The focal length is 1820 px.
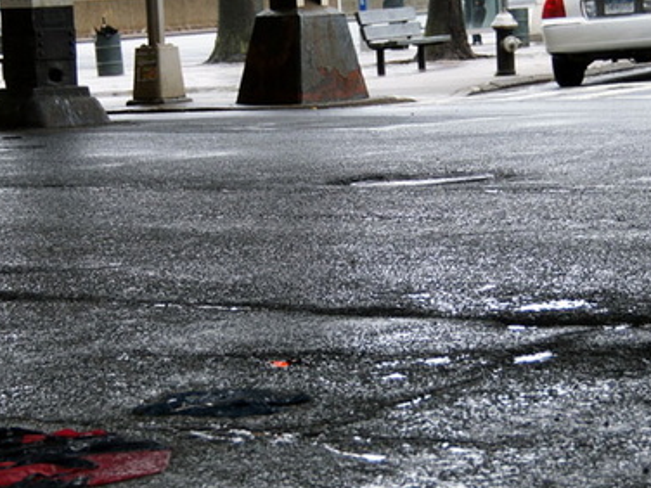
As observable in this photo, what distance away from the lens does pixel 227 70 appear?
31449 mm

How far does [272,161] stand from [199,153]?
4.12 feet

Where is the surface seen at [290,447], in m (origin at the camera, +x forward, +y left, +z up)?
(3.91, 0.08, -0.44)

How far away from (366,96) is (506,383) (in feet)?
52.6

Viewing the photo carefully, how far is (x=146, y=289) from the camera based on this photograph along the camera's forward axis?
6374 millimetres

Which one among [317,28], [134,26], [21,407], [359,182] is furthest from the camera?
[134,26]

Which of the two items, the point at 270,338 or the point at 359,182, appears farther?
the point at 359,182

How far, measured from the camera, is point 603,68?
90.4 feet

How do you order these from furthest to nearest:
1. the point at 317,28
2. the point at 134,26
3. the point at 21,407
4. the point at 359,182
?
1. the point at 134,26
2. the point at 317,28
3. the point at 359,182
4. the point at 21,407

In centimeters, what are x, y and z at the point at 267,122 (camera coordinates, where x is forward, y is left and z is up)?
(1681, 53, 112)

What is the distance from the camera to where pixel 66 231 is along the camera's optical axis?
8295mm

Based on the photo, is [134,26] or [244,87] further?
[134,26]

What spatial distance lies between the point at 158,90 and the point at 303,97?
109 inches

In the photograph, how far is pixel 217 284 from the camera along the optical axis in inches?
252

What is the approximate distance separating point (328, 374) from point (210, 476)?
103cm

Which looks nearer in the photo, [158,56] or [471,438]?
[471,438]

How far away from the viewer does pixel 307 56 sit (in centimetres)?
1988

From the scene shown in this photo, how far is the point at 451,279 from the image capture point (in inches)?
245

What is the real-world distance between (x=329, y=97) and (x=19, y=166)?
26.5ft

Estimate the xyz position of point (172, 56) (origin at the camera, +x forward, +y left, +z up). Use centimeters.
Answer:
(2216, 185, 227)

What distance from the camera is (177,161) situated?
12.1m

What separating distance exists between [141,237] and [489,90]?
50.2 feet

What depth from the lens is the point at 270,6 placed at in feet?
66.0
